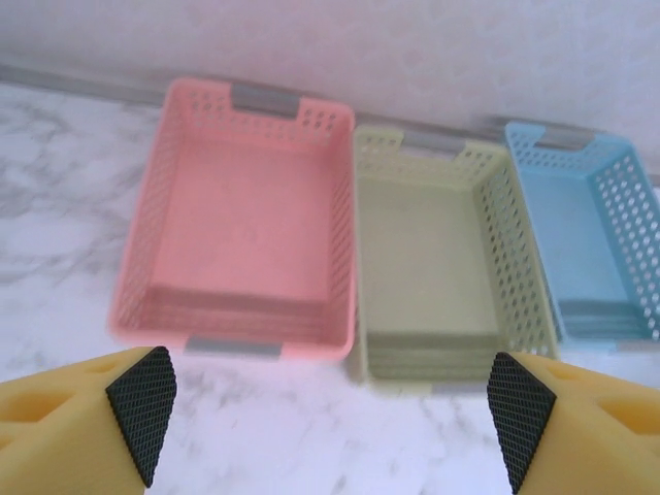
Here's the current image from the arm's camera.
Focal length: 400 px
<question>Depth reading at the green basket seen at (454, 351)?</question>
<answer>Somewhere near 46.5 cm.</answer>
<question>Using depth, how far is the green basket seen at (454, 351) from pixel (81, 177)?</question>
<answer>47.6 cm or so.</answer>
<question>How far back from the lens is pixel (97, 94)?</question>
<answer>The camera is 51.4 cm from pixel (97, 94).</answer>
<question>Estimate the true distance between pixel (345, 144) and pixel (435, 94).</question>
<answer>That's roughly 15.9 cm.</answer>
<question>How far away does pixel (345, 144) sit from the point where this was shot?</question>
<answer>47.6 cm.</answer>
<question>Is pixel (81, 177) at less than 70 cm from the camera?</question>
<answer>yes</answer>
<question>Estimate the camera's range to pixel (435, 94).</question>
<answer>Approximately 53.4 cm.</answer>
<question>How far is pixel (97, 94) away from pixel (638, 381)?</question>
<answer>Approximately 78.3 cm.</answer>
